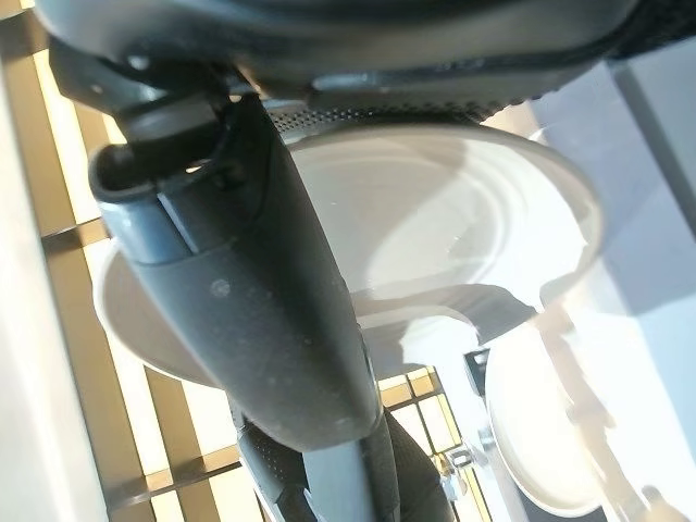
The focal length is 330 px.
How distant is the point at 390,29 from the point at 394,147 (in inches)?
2.15

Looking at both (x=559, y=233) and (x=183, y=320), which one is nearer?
(x=183, y=320)

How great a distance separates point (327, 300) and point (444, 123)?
0.173 feet

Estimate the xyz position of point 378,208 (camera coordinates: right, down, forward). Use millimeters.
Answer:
(11, -23, 122)

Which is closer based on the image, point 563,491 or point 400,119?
point 400,119

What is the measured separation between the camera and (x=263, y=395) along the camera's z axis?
73 millimetres

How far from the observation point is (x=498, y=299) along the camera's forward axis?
0.593 ft

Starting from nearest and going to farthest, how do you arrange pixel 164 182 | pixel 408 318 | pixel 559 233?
pixel 164 182 → pixel 559 233 → pixel 408 318

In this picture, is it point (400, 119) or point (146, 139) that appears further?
point (400, 119)

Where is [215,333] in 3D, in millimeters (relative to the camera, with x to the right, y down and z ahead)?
(-25, 12, 62)

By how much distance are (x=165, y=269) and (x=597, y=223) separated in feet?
0.469

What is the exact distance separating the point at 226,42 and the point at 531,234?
135 millimetres

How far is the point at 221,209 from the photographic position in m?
0.051

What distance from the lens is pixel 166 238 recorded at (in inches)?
2.04

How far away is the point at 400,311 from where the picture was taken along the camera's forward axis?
0.189m

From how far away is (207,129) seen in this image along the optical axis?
0.168 feet

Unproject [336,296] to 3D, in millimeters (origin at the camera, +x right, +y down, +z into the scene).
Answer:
(-2, 5, 70)

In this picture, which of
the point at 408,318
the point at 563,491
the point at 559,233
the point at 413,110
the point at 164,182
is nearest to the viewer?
the point at 164,182

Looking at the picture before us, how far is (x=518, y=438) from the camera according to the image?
39.5 centimetres

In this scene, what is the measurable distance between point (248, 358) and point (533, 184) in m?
0.107

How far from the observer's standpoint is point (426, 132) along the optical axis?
8.3 centimetres

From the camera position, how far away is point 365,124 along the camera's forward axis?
0.078 metres

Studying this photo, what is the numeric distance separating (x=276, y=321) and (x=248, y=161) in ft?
0.094
